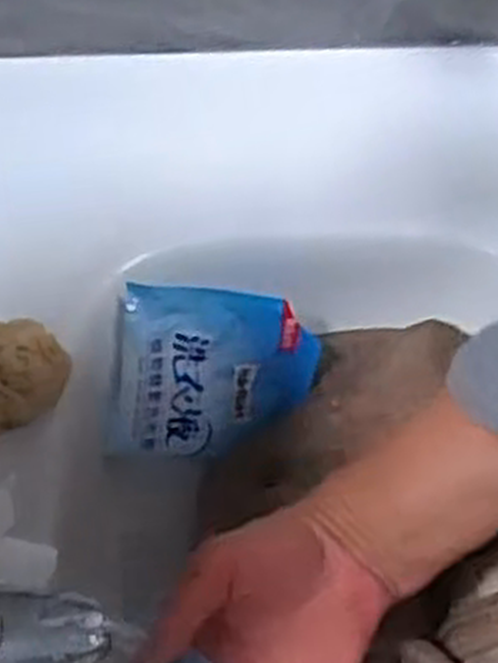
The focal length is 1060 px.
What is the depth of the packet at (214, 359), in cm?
63.9
